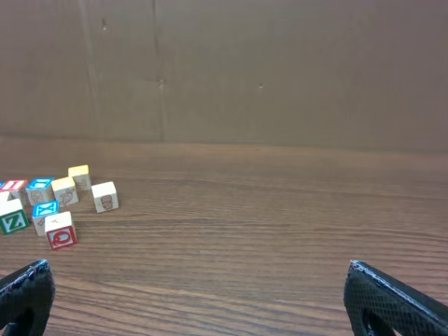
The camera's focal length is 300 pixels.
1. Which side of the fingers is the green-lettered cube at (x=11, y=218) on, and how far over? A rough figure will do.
left: 9 inches
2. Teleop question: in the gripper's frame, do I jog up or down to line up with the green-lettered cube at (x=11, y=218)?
down
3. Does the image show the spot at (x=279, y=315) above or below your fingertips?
below
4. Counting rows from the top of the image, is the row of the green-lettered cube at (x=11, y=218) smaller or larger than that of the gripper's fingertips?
smaller
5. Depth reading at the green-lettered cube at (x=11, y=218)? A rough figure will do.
15 inches
